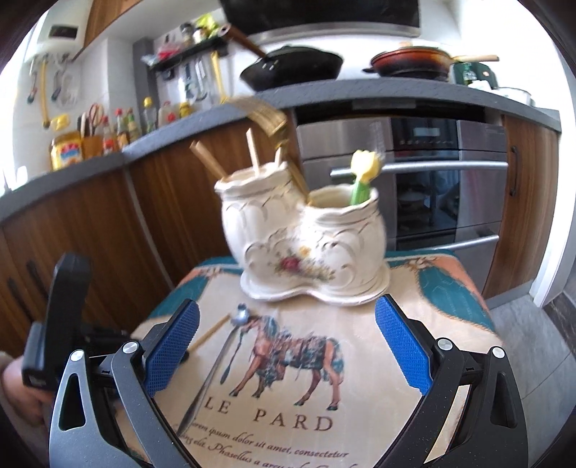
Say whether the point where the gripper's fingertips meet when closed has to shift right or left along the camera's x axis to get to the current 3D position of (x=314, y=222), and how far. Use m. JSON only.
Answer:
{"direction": "right", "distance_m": 0.022}

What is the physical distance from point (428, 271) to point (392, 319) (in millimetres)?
203

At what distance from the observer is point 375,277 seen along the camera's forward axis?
0.223 meters

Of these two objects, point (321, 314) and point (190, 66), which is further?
point (190, 66)

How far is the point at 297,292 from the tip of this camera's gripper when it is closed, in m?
0.118

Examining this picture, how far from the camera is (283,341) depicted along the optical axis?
20.8cm

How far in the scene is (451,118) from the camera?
36.5 cm

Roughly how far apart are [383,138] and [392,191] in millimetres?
122

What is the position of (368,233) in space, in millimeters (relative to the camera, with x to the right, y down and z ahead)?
(71, -4, 189)

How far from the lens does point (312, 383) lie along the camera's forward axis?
0.518 feet

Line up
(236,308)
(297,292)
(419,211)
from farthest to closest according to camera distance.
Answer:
(419,211)
(236,308)
(297,292)

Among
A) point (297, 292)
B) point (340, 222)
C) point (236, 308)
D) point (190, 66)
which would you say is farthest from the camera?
point (190, 66)

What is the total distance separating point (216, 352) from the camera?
20.5 centimetres

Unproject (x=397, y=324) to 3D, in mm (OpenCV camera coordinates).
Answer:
(49, 38, 84)

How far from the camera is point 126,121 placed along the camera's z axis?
667 millimetres

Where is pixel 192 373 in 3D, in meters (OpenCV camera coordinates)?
(-0.098, 0.138, 0.180)

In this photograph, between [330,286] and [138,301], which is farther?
[138,301]

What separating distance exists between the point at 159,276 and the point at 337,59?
2.877 feet

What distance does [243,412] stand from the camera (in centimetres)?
13.9

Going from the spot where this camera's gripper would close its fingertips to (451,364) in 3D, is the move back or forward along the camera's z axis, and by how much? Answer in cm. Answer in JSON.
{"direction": "back", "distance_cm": 7.9}

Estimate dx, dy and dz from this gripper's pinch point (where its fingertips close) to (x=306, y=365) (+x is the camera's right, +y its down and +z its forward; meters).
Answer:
(0.016, 0.079, 0.047)

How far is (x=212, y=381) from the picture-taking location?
0.562ft

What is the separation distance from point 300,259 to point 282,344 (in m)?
0.089

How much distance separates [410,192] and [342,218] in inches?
14.61

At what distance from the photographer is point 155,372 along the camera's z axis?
0.200ft

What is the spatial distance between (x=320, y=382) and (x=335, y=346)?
0.042m

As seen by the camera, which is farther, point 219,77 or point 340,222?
point 219,77
